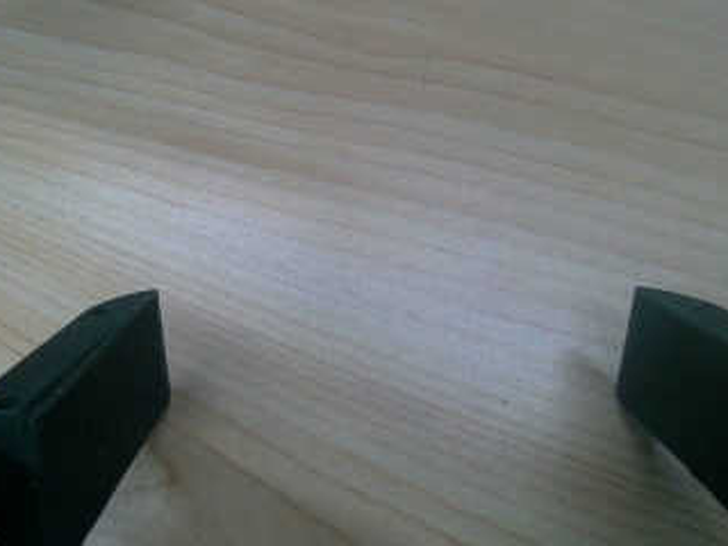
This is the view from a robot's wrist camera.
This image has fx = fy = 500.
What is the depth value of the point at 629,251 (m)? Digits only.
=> 0.104
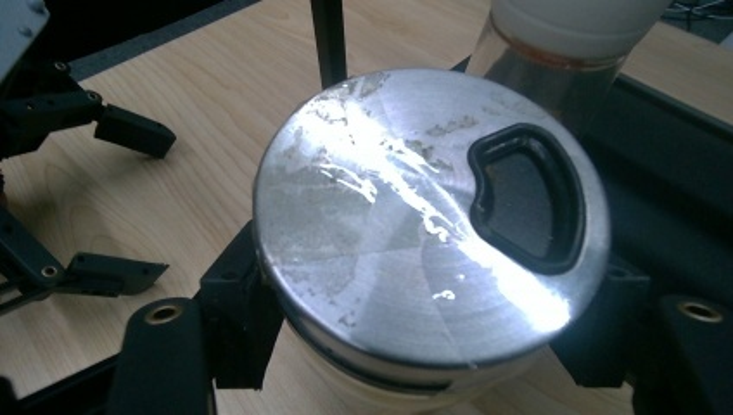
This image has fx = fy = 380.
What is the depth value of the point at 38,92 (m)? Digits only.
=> 0.207
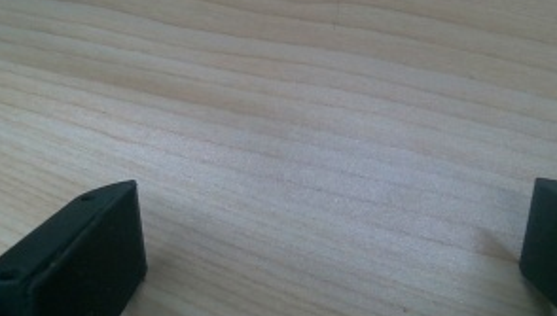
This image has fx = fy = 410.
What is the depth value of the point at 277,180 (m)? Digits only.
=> 0.098
